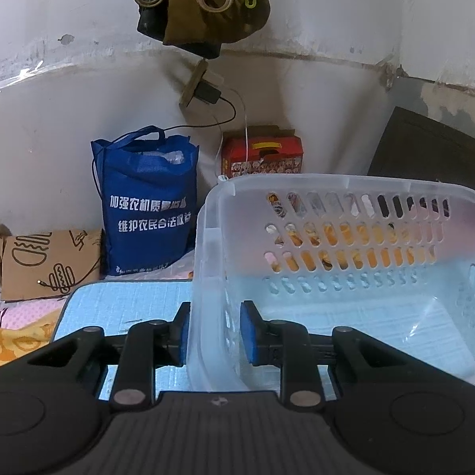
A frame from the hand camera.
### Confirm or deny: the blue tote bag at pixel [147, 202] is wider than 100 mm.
yes

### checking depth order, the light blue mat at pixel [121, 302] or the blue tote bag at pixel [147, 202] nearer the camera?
the light blue mat

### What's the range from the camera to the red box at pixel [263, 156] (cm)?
85.7 cm

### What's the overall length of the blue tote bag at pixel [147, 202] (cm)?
37.2 cm

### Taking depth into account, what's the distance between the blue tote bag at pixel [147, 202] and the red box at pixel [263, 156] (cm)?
38.5 cm

